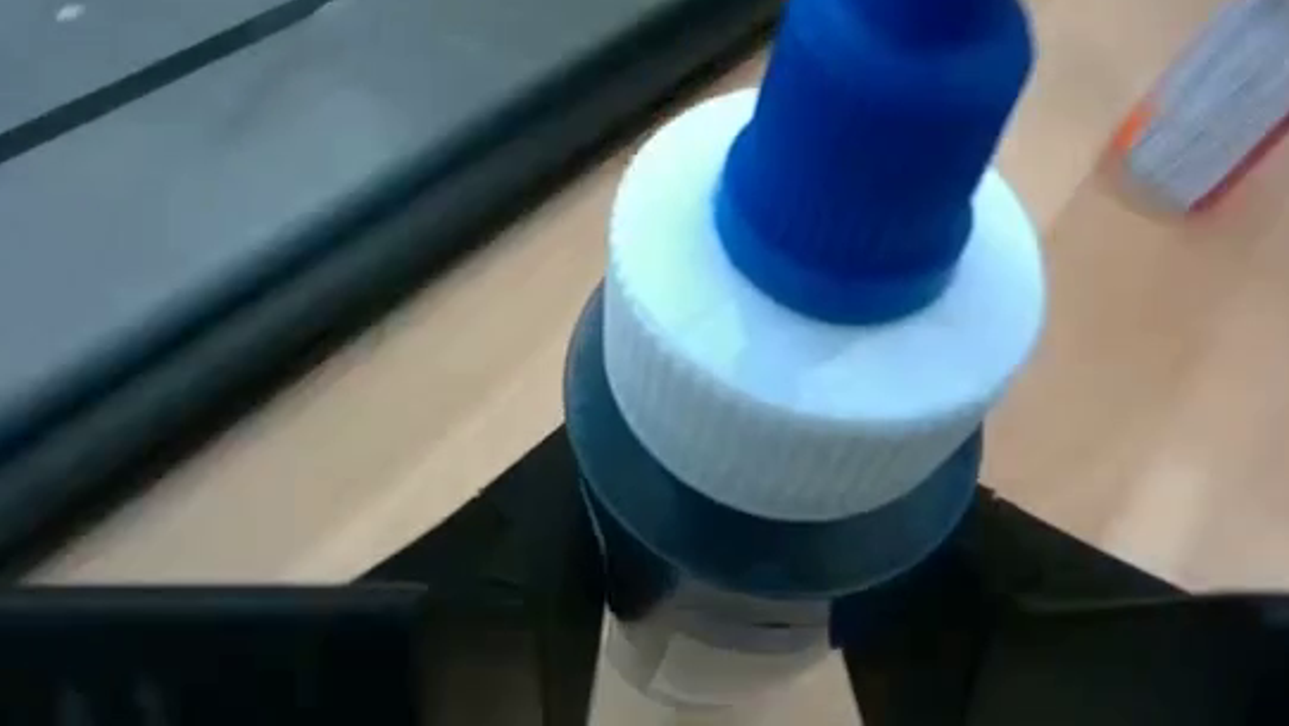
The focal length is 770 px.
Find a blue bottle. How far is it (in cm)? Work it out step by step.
Pixel: (809, 332)
Opposite edges: (606, 278), (1043, 293)
Apparent size = sqrt((1043 - 606)^2 + (293 - 278)^2) = 437 px
True size: about 2.8 cm
Depth = focal length * true size / apparent size = 770 * 2.8 / 437 = 4.9 cm
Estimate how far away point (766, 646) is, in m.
0.069
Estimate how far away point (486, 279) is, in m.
0.180
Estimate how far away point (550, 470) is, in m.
0.081
